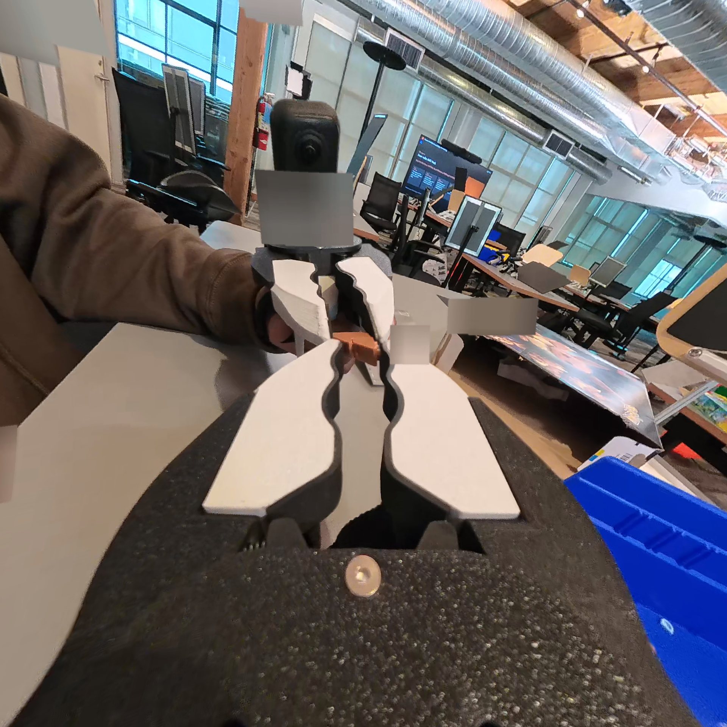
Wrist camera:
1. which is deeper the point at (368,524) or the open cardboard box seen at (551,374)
open cardboard box seen at (551,374)
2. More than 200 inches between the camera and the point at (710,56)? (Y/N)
N.
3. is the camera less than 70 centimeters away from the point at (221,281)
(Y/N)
Y.
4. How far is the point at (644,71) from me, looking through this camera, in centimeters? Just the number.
406.8
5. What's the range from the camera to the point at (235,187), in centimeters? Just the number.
259.8
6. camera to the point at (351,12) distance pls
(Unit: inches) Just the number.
167.9
